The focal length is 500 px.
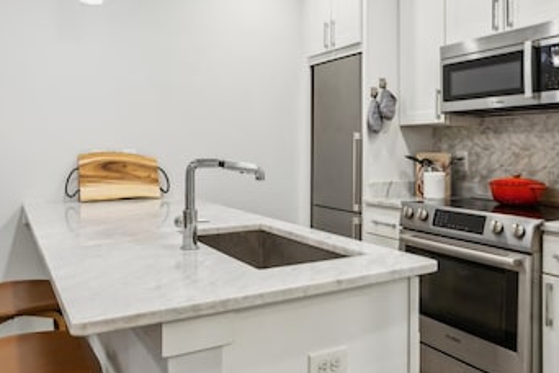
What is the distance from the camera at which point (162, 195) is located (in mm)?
3217

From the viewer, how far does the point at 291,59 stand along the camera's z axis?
3.73 metres

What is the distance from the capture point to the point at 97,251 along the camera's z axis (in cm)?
155

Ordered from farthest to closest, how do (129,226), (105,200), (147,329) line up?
(105,200) → (129,226) → (147,329)

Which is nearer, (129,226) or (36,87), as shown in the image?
(129,226)

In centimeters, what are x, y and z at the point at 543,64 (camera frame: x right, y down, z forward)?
(129, -60, 245)

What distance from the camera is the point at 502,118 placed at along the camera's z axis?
308cm

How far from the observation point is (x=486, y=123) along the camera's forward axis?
10.5ft

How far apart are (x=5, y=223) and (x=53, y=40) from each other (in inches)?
43.7

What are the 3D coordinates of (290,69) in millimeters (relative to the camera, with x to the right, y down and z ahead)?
(75, -899, 3733)

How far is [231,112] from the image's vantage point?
3.50 m

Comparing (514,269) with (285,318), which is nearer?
(285,318)

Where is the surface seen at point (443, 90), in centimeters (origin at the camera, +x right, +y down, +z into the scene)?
(98, -58, 300)

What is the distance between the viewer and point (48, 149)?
2.89 m

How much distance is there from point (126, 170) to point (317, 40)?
1.67m

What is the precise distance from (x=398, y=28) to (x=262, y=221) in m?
1.87

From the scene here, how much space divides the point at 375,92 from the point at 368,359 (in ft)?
7.08

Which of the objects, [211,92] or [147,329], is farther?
[211,92]

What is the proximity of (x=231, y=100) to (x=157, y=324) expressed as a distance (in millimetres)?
2585

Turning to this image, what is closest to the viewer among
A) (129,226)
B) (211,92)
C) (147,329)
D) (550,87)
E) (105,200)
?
(147,329)

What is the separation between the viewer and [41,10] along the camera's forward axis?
2.82 m

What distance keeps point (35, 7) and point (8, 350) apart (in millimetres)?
2127

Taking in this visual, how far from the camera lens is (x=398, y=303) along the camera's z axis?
1410 mm
